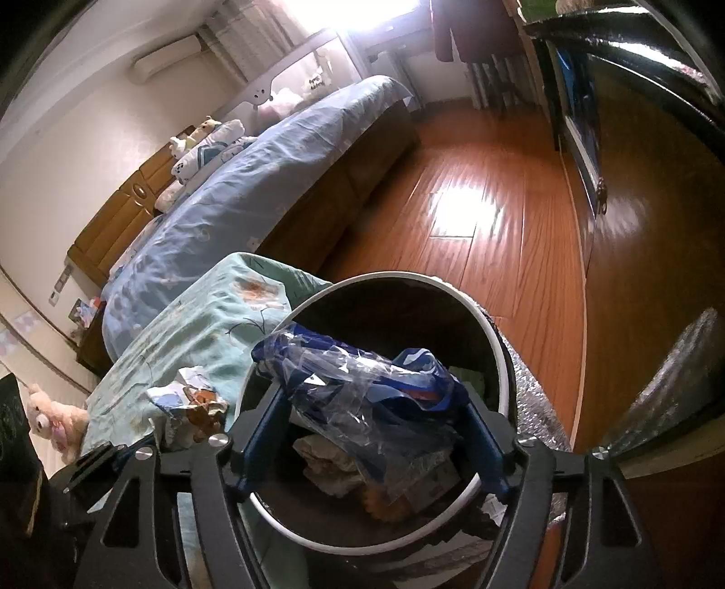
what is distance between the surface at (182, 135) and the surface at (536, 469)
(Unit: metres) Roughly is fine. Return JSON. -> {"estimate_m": 3.12}
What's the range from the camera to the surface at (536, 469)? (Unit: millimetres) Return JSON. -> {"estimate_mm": 57}
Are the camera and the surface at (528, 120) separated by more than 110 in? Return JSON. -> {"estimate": false}
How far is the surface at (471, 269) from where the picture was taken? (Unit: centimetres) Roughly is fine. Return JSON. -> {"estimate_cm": 77}
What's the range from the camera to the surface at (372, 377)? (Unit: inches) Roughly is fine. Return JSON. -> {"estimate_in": 4}
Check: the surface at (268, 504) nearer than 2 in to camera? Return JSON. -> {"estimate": false}
